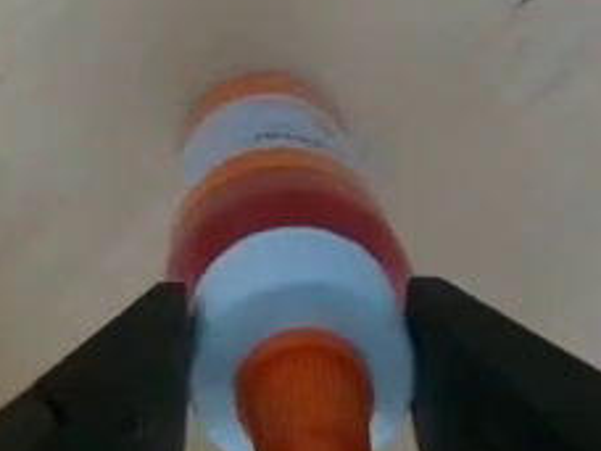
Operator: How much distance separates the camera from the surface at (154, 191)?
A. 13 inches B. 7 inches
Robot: B. 7 inches
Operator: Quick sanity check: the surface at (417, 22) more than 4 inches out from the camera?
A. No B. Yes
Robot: B. Yes
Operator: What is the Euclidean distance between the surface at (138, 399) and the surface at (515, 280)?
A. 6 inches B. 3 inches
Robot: A. 6 inches
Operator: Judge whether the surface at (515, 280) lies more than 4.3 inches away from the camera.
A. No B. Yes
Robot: B. Yes
